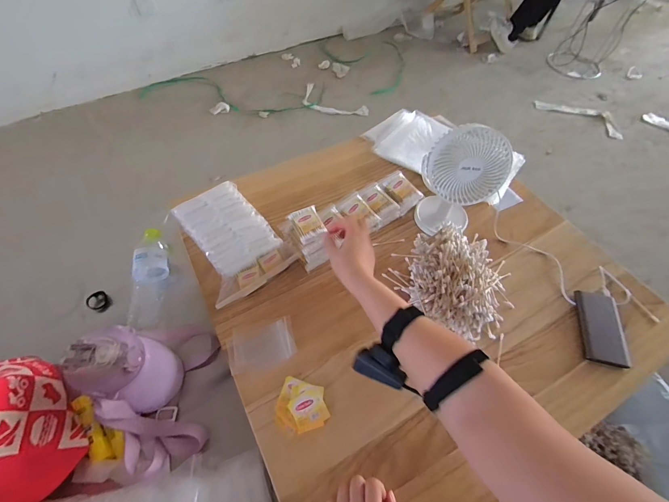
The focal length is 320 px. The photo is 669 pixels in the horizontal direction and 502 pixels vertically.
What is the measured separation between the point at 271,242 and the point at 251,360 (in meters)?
0.20

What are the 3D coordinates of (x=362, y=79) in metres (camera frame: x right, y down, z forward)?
(0.192, -1.157, 2.140)

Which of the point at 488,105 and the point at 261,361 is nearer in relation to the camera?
the point at 261,361

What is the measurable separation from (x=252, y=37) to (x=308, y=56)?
0.38 metres

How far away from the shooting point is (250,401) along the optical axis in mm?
496

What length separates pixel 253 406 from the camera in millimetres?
493

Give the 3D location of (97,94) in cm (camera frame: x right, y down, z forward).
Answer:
(-132.4, -87.3, 177.0)

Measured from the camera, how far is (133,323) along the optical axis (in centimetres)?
56.5

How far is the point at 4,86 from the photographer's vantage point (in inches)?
61.91

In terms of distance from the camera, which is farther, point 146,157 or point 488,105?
point 488,105

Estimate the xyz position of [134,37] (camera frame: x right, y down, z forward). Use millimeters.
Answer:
(-1109, -1185, 1761)

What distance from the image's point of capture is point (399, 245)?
66.8 cm

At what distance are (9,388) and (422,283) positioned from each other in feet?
2.01

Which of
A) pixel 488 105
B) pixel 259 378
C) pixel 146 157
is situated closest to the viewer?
pixel 259 378

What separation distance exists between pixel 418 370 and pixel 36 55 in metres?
2.29

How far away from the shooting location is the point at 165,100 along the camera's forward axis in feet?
5.71

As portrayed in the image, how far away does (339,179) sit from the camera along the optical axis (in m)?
0.80

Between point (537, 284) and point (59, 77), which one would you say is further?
point (59, 77)

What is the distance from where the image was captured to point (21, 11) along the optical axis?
4.921 feet

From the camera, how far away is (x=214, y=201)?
625 mm

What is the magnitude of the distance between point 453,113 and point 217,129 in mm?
1476

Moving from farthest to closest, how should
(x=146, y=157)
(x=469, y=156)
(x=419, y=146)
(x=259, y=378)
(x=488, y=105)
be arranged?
(x=488, y=105)
(x=146, y=157)
(x=419, y=146)
(x=469, y=156)
(x=259, y=378)

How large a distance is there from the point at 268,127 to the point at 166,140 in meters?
0.54
